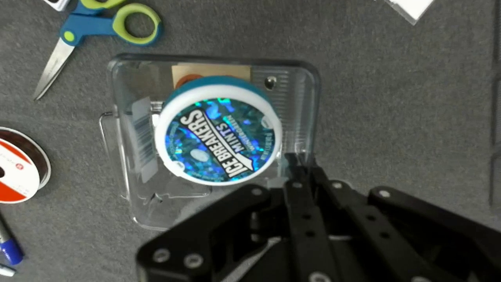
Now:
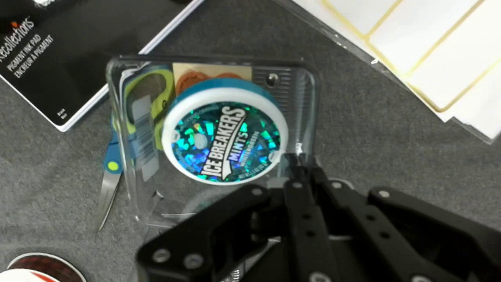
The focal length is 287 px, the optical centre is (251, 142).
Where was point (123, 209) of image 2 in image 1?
[80, 82]
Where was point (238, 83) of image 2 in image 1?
moved
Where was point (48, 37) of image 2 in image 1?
out of view
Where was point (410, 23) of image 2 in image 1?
out of view
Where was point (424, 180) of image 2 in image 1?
[360, 62]
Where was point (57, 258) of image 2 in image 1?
[19, 134]
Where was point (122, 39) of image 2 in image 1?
out of view
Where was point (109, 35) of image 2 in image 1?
out of view
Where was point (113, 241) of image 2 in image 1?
[73, 117]
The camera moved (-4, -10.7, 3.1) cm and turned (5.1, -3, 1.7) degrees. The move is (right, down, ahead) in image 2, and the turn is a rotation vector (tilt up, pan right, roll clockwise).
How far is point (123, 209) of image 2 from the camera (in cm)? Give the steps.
Same point in image 1: (80, 82)
Lens distortion: small
Without the rotation = (80, 82) rotated by (-5.1, 3, -1.7) degrees = (101, 114)
Disparity in y = 114 - 209 = -95 px
Pixels from centre = 114 - 142 = -28 px
Depth = (focal length * move down - pixels from centre * move ahead) / disparity = (287 * (-10.7) - (-28) * 3.1) / (-95) = (-3070.9 - (-86.8)) / (-95) = -2984.1 / (-95) = 31.4 cm
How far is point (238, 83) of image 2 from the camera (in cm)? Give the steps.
Same point in image 1: it moved, so can't triangulate
Estimated depth ~ 15.3 cm
